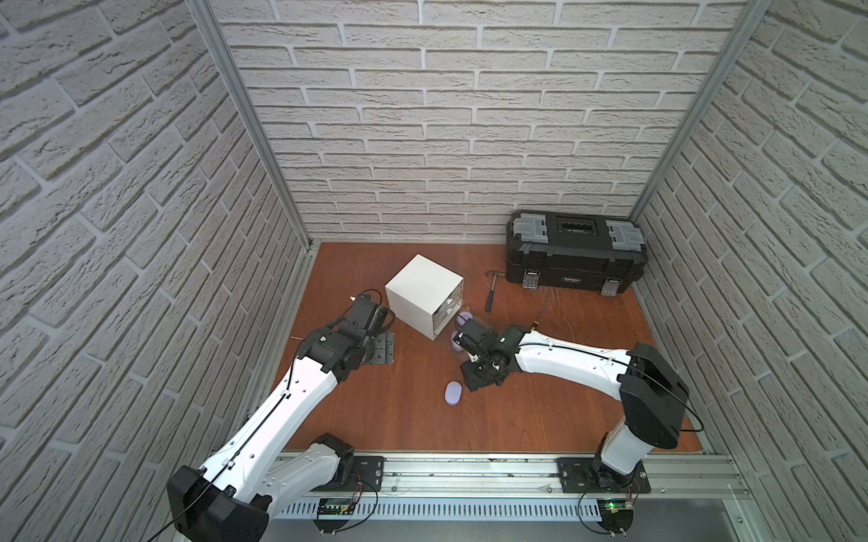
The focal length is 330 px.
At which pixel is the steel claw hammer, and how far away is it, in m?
(495, 274), 1.120 m
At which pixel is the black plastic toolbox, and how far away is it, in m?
(546, 248), 0.980 m
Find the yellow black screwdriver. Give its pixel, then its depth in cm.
(546, 298), 106.8 cm
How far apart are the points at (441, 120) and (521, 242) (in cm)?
41.8
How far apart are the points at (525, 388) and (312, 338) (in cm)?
60.4
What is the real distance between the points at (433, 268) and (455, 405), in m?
0.38
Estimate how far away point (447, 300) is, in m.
0.91
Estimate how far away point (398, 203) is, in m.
1.13
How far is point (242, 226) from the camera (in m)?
0.88
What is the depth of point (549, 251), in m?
0.98
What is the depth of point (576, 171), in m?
1.04
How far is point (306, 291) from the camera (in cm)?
109.2
